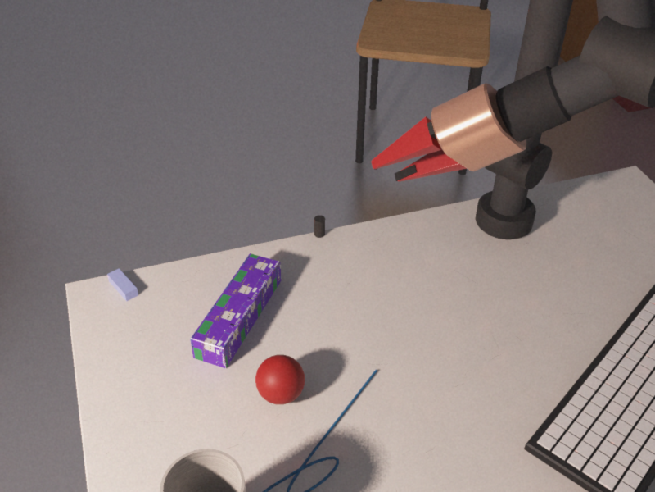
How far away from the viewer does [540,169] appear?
110.8 cm

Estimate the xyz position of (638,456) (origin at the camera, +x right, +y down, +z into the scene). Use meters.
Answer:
(0.352, 0.238, 0.867)

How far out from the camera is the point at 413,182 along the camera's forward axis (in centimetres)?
274.4

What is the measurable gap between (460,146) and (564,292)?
405mm

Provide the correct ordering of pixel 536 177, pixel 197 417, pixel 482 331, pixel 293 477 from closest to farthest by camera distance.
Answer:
pixel 293 477 < pixel 197 417 < pixel 482 331 < pixel 536 177

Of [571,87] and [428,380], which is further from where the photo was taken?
[428,380]

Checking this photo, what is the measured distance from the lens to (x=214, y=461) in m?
0.77

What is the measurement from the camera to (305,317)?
1.04 meters

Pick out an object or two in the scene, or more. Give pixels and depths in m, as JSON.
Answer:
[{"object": "box", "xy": [236, 311], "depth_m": 0.999}, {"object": "cap", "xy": [319, 226], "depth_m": 1.155}, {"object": "block", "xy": [123, 284], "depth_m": 1.069}]

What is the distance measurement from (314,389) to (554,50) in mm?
530

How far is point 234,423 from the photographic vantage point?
3.001 ft

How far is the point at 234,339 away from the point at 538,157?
494 mm

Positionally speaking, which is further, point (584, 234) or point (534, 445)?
point (584, 234)

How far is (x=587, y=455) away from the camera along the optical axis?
86.7 centimetres

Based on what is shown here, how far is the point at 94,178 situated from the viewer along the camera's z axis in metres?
2.74

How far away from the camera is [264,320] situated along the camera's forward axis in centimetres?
104.1

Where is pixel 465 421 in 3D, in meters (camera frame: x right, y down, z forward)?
(0.166, 0.211, 0.920)

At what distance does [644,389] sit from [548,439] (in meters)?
0.15
